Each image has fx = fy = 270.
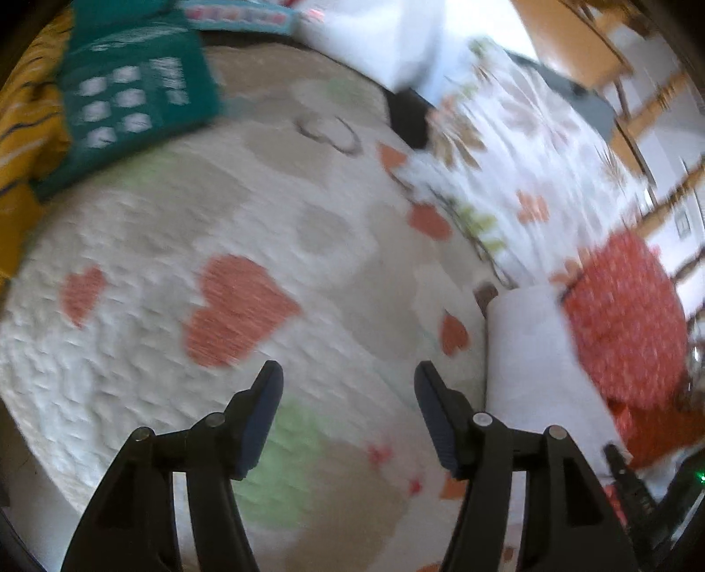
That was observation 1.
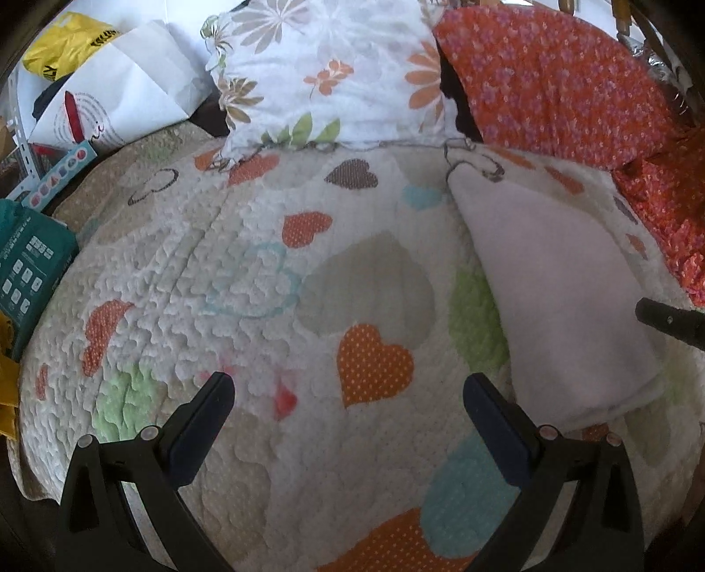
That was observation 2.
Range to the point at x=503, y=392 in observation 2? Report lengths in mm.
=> 154 mm
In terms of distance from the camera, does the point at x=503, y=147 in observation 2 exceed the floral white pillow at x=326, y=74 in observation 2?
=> yes
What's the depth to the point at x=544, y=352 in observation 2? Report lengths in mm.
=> 135 mm
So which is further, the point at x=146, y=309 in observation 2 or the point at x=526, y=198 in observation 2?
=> the point at x=526, y=198 in observation 2
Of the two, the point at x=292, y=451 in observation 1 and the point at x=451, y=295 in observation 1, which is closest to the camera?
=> the point at x=292, y=451 in observation 1
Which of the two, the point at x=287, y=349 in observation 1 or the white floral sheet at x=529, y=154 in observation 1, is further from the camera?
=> the white floral sheet at x=529, y=154 in observation 1
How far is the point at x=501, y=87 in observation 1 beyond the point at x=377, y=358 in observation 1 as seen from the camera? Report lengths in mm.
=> 81 mm
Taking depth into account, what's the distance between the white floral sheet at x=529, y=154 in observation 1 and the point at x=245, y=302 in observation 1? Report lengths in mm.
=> 482 mm
